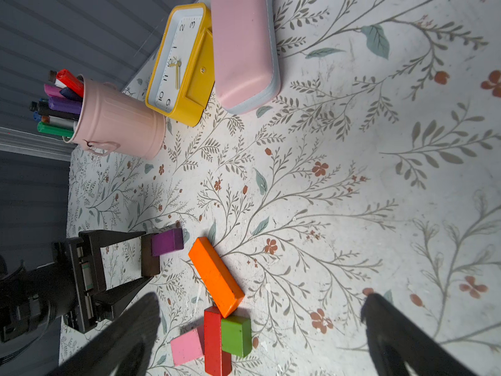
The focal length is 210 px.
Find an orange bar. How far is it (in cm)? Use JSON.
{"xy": [222, 286], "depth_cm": 23.7}
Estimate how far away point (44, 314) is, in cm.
20.8
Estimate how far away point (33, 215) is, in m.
0.615
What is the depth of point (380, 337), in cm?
8.4
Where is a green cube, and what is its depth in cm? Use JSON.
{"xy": [237, 333], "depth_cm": 21.8}
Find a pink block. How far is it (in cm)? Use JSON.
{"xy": [189, 343], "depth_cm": 25.6}
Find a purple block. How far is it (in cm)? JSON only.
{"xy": [168, 242], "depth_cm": 30.6}
